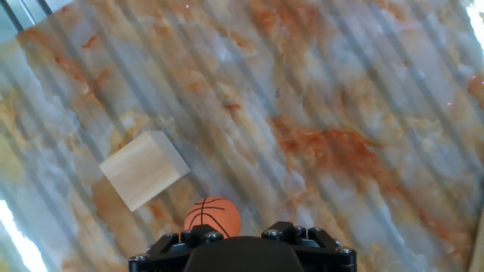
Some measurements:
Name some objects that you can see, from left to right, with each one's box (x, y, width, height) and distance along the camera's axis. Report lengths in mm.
beige wooden block: [100, 131, 90, 80]; 345 mm
orange basketball: [185, 196, 56, 42]; 352 mm

